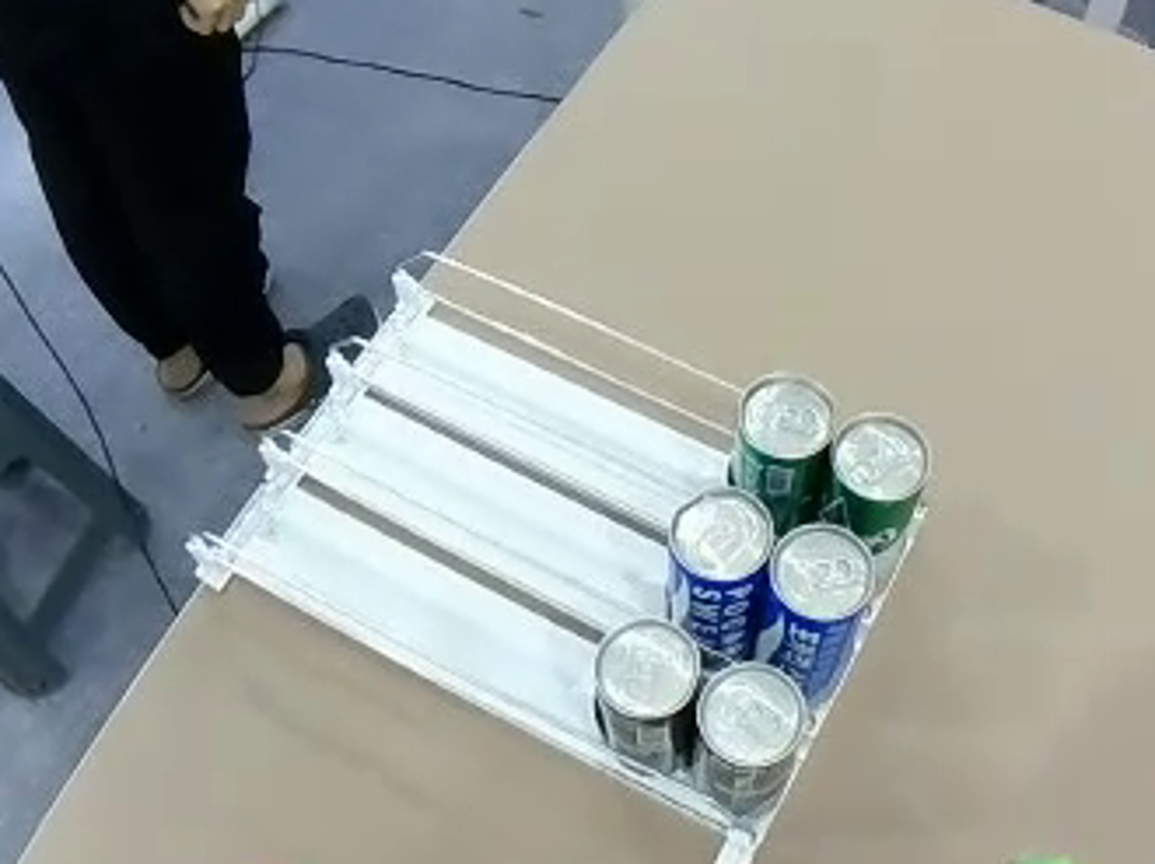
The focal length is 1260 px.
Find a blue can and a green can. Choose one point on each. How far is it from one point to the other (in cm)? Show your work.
Blue can: pixel (719, 533), depth ~ 61.4 cm
Green can: pixel (782, 463), depth ~ 63.6 cm
Gap across the image ~ 4.8 cm
Depth gap = 63.6 - 61.4 = 2.2 cm
Straight-line distance = sqrt(gap across the image**2 + depth gap**2) = sqrt(4.8**2 + 2.2**2) = 5.3 cm
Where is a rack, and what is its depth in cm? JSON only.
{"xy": [488, 480], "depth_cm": 78.0}
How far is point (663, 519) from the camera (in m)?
0.765
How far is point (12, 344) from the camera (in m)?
1.921
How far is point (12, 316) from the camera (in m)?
1.949
